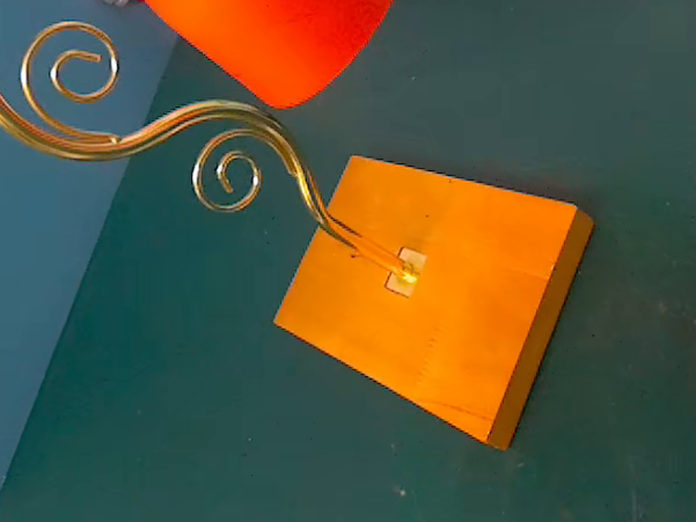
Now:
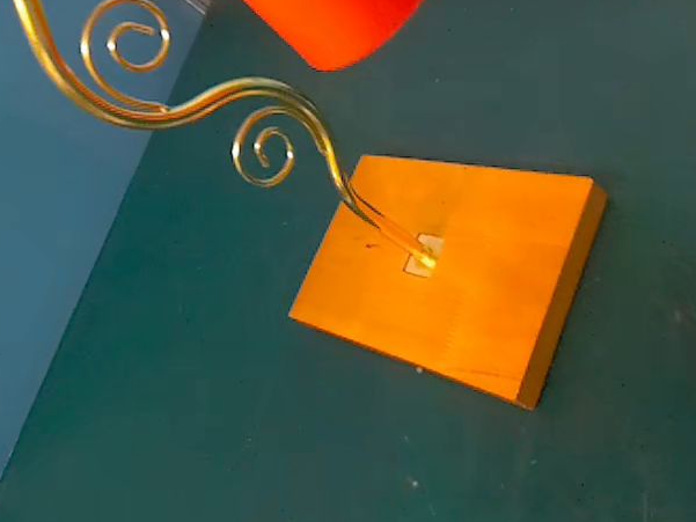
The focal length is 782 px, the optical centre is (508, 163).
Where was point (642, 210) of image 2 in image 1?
[621, 199]
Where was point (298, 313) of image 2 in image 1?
[283, 320]
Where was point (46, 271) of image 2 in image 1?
[33, 293]
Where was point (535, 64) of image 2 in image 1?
[510, 55]
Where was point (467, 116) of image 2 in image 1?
[444, 113]
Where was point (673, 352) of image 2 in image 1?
[658, 345]
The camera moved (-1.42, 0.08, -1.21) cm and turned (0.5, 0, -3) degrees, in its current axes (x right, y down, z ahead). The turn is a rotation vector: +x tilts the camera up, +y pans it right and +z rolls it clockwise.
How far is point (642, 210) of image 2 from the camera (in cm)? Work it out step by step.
Same point in image 1: (621, 199)
Lens distortion: small
With the camera's turn undone = (621, 199) rotated by (-0.5, 0, 3) degrees = (619, 212)
Parallax in x = 619 − 642 = -23 px
Pixels from centre = 619 − 508 = 111 px
Depth = (focal length × move right − pixels from centre × move ahead) ÷ parallax = (782 × (-1.42) − 111 × (-1.21)) ÷ (-23) = (-1110.44 − (-134.31)) ÷ (-23) = -976.13 ÷ (-23) = 42.4 cm
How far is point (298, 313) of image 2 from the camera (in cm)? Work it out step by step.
Same point in image 1: (283, 320)
Lens distortion: small, but non-square pixels can throw off triangulation
Depth ≈ 53.6 cm
